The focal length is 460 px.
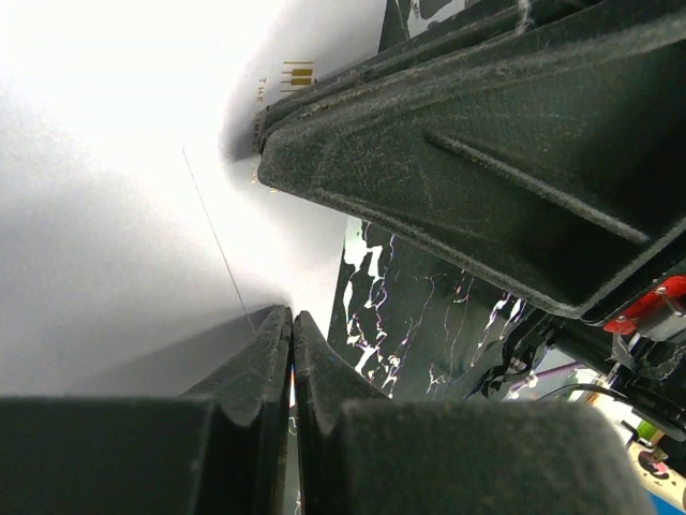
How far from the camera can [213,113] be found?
0.326 feet

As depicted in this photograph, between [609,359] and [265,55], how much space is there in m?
0.42

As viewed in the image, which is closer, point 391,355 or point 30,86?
point 30,86

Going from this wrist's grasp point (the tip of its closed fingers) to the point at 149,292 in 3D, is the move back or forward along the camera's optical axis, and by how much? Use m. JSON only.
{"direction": "back", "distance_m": 0.041}

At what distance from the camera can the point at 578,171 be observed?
10.3cm

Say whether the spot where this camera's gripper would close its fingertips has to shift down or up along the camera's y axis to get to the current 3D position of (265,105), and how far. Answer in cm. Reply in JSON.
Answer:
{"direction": "up", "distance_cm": 5.5}

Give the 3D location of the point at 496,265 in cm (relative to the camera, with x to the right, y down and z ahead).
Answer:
(3.6, 0.2, 11.3)

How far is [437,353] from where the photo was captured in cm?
28.1

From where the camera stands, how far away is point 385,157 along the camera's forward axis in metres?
0.10

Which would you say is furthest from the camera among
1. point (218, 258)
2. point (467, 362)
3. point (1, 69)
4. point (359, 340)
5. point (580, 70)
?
point (467, 362)

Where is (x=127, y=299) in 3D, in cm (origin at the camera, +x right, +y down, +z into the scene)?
(-5.0, 1.0, 10.3)

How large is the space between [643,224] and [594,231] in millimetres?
10

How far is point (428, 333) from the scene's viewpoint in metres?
0.25

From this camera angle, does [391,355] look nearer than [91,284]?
No

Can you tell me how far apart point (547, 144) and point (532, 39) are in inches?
0.86

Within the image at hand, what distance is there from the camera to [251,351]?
4.06 inches

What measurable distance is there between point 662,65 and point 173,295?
0.11 metres

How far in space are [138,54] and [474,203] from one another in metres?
0.08

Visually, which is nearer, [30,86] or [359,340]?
[30,86]

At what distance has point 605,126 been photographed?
96 mm

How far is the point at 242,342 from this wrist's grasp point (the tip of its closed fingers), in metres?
0.02

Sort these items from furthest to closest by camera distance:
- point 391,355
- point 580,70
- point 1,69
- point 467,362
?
point 467,362, point 391,355, point 580,70, point 1,69

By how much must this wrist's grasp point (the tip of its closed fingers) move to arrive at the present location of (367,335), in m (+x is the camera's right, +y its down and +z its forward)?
(0.027, 0.015, 0.055)

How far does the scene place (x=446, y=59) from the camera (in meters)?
0.09

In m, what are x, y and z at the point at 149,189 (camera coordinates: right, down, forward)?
(-0.041, -0.015, 0.096)

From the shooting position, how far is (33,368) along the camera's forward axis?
93mm

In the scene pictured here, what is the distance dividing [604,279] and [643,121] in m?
0.03
